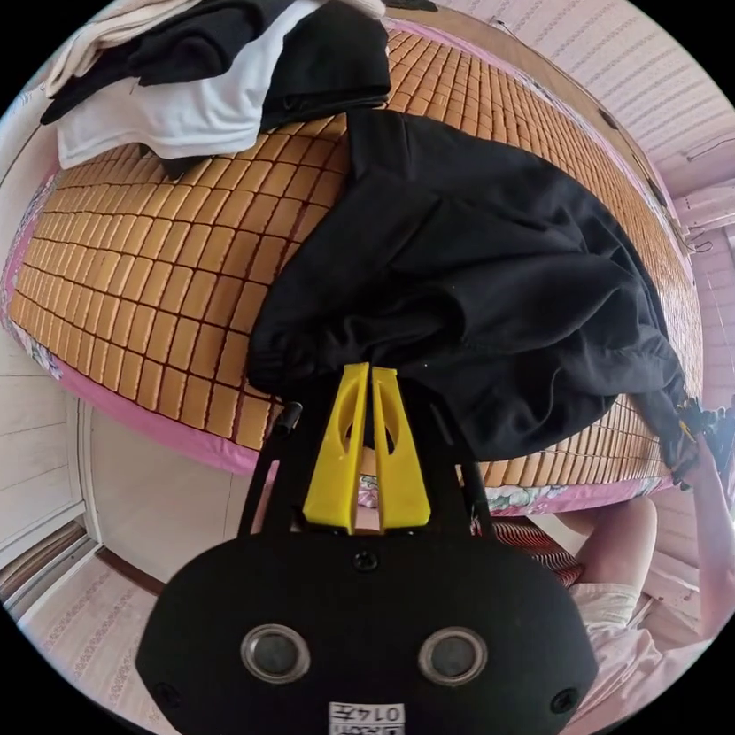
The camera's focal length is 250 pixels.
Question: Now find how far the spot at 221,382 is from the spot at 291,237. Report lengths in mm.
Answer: 126 mm

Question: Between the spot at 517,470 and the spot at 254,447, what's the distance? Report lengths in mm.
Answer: 250 mm

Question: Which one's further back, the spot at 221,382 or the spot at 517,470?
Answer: The spot at 517,470

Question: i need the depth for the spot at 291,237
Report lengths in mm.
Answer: 179 mm

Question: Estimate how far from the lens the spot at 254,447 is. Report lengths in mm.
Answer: 174 mm

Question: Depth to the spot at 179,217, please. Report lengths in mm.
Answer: 163 mm

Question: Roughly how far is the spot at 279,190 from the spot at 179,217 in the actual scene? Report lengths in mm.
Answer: 97 mm

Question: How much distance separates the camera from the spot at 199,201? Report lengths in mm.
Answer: 167 mm

